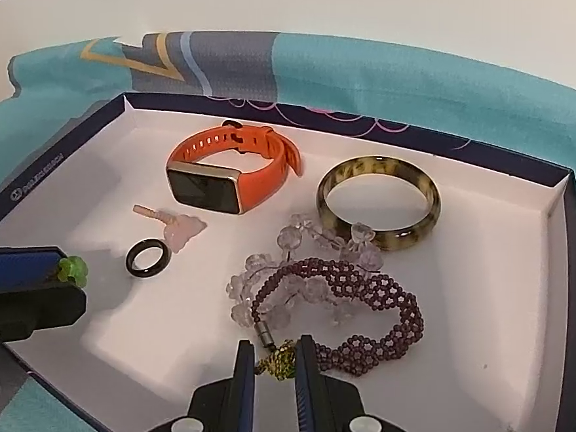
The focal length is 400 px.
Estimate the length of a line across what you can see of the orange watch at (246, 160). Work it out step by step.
Real span: about 7.0 cm
Endpoints: (173, 194), (290, 141)
Span in pixels = sqrt((290 - 173)^2 + (194 - 141)^2) = 128 px
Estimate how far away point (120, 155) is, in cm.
26.4
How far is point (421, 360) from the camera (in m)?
0.140
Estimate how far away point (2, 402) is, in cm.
14.7
